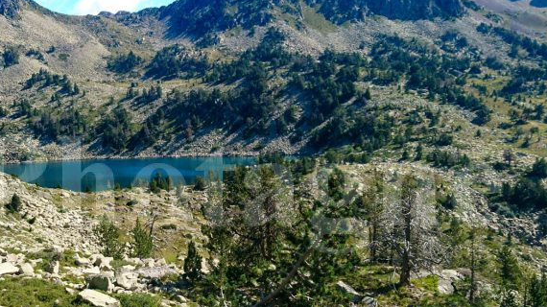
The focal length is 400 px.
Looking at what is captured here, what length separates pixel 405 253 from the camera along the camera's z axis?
32.8 m

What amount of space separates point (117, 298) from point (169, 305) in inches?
104

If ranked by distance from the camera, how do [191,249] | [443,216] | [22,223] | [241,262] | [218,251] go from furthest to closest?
[443,216]
[22,223]
[191,249]
[218,251]
[241,262]

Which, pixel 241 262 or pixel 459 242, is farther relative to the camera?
pixel 459 242

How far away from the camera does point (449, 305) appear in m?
30.2

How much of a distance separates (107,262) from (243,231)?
9.58m

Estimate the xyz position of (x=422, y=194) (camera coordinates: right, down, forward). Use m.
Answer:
(12.83, 3.90, 39.15)

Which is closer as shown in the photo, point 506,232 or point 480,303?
point 480,303

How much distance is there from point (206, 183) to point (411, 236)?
49.8 meters

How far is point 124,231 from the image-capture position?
40.9 metres

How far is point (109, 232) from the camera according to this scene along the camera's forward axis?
3007cm

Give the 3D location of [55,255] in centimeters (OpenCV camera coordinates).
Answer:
(-1276, 598, 2095)

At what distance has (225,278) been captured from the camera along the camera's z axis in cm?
1108

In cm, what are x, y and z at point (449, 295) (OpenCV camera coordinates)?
(1299, 1104, 3316)

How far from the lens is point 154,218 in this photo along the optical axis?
4787 cm

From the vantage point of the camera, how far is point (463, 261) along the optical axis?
152 ft

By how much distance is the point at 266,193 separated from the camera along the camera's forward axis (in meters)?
23.6

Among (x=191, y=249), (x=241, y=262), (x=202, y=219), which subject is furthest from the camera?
(x=202, y=219)

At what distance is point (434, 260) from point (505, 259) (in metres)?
11.7

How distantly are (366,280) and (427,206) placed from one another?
1192 inches

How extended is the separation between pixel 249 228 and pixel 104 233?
16353 millimetres

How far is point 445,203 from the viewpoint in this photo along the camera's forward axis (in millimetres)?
78256

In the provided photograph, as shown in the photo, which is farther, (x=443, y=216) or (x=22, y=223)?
(x=443, y=216)
